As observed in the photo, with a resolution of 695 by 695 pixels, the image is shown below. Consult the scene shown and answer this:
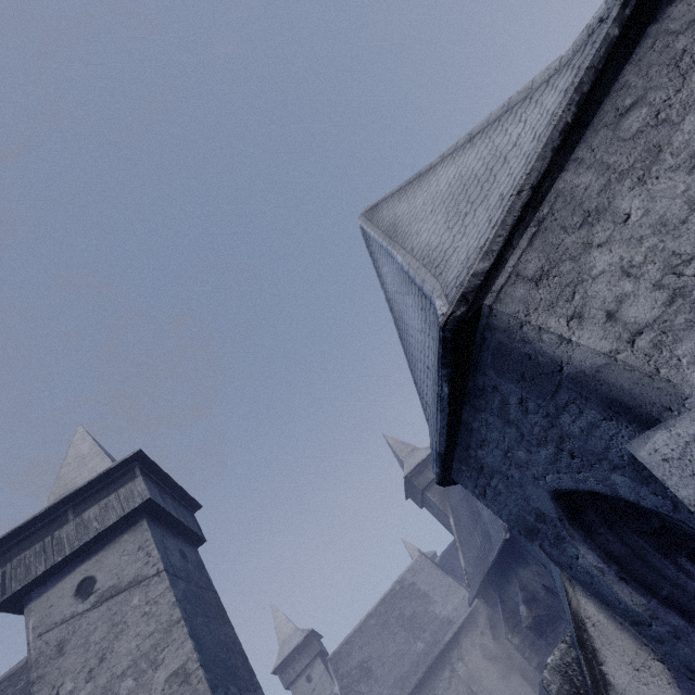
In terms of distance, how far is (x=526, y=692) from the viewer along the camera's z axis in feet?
81.1

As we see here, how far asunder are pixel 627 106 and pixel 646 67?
0.28 m

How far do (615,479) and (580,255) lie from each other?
1686 millimetres

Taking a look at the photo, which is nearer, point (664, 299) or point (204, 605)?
point (664, 299)

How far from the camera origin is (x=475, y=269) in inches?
107

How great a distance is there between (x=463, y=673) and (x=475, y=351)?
33.3 metres

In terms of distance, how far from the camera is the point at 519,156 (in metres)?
3.08

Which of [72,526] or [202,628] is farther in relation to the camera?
[72,526]

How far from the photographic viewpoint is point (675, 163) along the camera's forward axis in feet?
7.22

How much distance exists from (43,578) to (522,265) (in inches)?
496

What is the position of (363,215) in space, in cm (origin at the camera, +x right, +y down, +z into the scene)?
(34, -288, 759)

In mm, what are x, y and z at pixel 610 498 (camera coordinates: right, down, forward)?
(2472, 1422, 3262)

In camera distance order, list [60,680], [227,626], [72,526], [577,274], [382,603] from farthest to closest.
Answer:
[382,603]
[227,626]
[72,526]
[60,680]
[577,274]

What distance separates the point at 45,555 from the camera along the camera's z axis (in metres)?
8.88

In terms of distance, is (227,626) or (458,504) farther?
(458,504)

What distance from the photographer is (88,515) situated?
374 inches

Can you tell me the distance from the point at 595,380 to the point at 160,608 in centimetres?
1013

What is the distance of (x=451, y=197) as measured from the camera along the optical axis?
4.14m

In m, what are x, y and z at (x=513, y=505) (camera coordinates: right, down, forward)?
(1.79, 1.71, 3.77)

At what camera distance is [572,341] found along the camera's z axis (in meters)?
2.36

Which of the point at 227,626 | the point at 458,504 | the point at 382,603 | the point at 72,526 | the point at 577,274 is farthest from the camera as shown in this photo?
the point at 382,603

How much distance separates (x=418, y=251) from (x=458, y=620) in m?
33.9

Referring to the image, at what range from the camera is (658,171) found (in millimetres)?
2244
